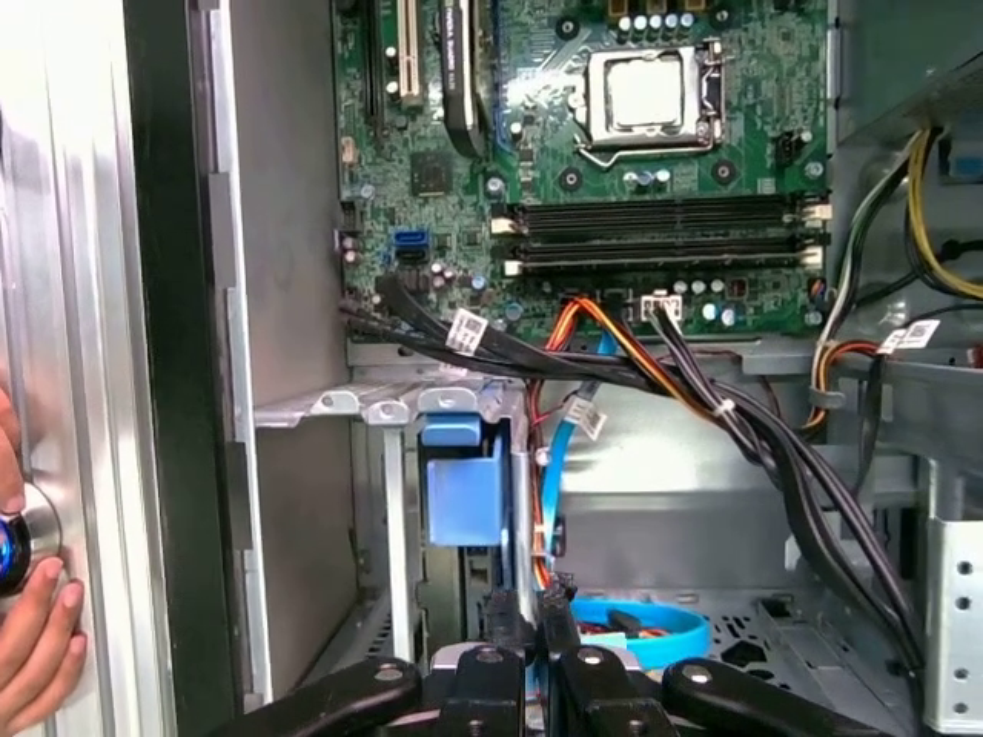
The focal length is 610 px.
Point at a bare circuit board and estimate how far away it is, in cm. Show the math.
Location: (622, 152)
Opposite edges: (341, 170), (825, 170)
Size in the image = 825 - 341 = 484 px
Actual size ~ 24.2 cm
Depth = focal length * actual size / size in the image = 610 * 24.2 / 484 = 30.5 cm
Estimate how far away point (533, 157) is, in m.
0.31
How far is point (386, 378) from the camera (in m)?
0.33
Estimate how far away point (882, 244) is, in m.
0.30
